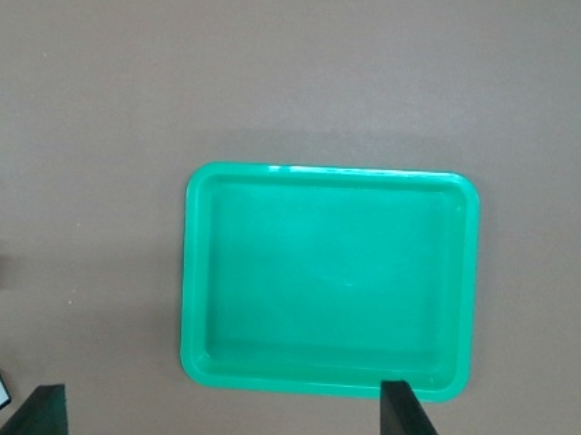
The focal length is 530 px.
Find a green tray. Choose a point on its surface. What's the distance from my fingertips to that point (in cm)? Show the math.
Where the fingertips would meet: at (223, 391), depth: about 16.4 cm
Green tray: at (330, 277), depth: about 63.5 cm
Ahead = object depth - fingertip depth = 63.5 - 16.4 = 47.1 cm
Right of the fingertips: about 9.6 cm
Down from the fingertips: about 3.5 cm
Straight-line distance = sqrt(ahead^2 + right^2 + down^2) = sqrt(47.1^2 + 9.6^2 + 3.5^2) = 48.2 cm
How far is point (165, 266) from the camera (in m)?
0.648
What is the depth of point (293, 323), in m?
0.640
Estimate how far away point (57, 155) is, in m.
0.654
